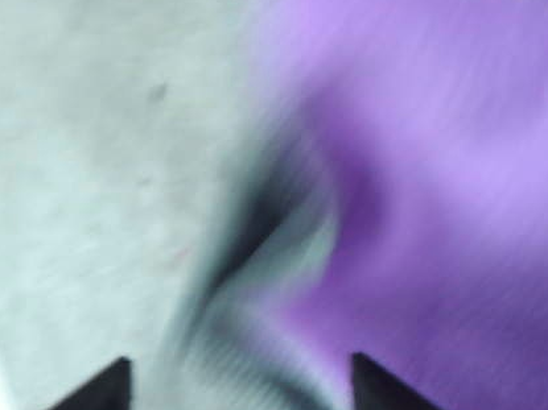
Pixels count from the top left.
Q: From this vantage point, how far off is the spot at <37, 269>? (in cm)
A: 31.1 cm
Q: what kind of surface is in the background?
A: it's a pale, greyish surface with a few faint darker marks.
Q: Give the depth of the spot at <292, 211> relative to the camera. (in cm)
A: 19.1 cm
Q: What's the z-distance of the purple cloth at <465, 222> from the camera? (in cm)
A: 13.9 cm
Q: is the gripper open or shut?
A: it looks open, with its two dark tips apart.
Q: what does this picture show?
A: a blurry close-up of purple and greyish-green fabric-like material on a pale surface, with two dark gripper tips at the bottom edge.
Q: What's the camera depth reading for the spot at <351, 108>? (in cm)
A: 17.7 cm
